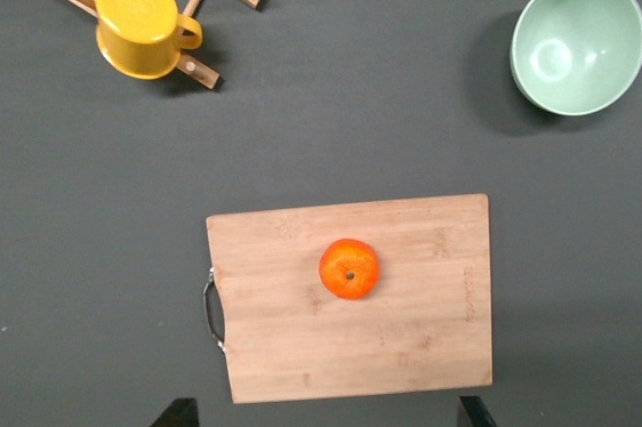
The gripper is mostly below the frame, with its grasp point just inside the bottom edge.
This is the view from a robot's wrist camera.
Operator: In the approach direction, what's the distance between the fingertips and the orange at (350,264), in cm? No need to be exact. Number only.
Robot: 31
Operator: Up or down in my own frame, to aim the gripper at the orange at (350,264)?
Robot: up
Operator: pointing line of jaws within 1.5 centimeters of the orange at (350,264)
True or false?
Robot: False
